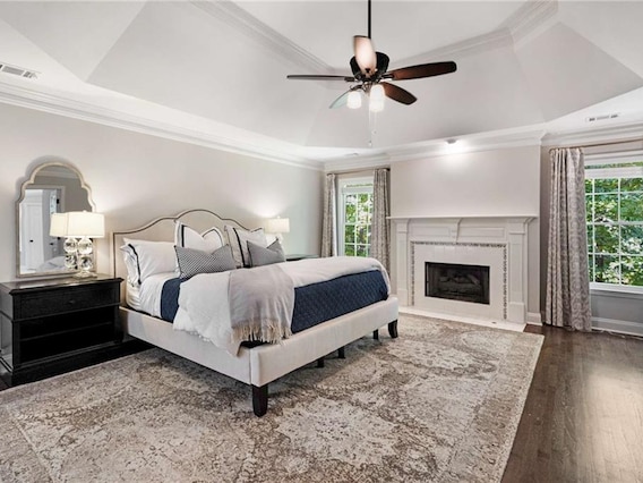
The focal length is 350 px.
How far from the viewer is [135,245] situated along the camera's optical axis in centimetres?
353

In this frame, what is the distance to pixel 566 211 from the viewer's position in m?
4.37

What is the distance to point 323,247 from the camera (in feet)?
21.8

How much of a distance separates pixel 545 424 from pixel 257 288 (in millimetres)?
2071

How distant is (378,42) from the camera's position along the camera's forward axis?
11.3ft

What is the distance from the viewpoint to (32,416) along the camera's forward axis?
7.44 feet

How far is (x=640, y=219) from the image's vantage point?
426 centimetres

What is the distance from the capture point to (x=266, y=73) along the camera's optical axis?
3734 mm

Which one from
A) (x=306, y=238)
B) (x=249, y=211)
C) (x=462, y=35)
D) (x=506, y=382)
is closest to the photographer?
(x=506, y=382)

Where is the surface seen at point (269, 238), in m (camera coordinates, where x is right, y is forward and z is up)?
(-0.85, 5.68, 0.05)

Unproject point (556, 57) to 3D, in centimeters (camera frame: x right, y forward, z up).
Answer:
(218, 325, 171)

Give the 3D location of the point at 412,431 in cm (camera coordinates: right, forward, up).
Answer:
(56, 214, -117)

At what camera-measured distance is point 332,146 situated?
5331 millimetres

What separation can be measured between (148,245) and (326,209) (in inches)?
143

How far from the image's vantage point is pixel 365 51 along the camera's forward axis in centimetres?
222

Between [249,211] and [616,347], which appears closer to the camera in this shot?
[616,347]

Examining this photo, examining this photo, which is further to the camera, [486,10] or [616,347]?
[616,347]

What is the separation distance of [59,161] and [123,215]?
786 mm

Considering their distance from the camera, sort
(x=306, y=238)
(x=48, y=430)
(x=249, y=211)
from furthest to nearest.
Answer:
(x=306, y=238) → (x=249, y=211) → (x=48, y=430)

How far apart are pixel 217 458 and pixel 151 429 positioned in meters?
0.57

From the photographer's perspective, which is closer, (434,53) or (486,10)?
(486,10)

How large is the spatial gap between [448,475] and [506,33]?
366 cm

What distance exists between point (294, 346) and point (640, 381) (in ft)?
9.39
